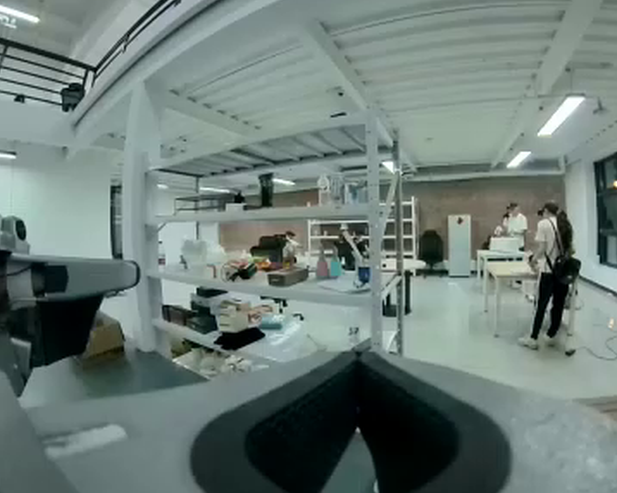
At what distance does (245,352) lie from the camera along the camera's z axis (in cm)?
155.8

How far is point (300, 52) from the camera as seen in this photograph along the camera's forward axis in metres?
1.97

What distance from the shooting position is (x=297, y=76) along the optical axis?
237.2 centimetres

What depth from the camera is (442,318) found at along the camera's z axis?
10.905 ft

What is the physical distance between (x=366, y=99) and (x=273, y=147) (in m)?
1.58

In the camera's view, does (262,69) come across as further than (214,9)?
Yes

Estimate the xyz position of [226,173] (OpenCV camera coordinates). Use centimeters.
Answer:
(-74.4, -64.0, 228.4)

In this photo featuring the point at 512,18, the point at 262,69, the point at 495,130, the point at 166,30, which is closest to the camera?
the point at 512,18

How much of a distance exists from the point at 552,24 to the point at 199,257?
3447 mm

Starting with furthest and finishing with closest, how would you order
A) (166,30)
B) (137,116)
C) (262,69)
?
(262,69), (137,116), (166,30)

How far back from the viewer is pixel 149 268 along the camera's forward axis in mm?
2106

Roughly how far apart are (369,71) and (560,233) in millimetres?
2552

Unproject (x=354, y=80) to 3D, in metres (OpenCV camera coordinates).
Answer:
(0.392, -1.608, 2.203)

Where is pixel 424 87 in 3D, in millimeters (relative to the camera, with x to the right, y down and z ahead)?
(1233, -1770, 2372)

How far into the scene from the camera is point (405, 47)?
5.815ft

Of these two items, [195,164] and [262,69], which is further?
[262,69]

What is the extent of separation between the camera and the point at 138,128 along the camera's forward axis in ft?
6.43

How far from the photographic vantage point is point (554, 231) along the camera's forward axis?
6.221 feet

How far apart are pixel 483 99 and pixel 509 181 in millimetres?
2711

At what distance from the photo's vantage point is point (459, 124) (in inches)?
129.72

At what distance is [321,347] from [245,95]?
2760 millimetres

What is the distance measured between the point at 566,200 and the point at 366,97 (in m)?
4.73

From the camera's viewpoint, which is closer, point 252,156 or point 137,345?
point 252,156
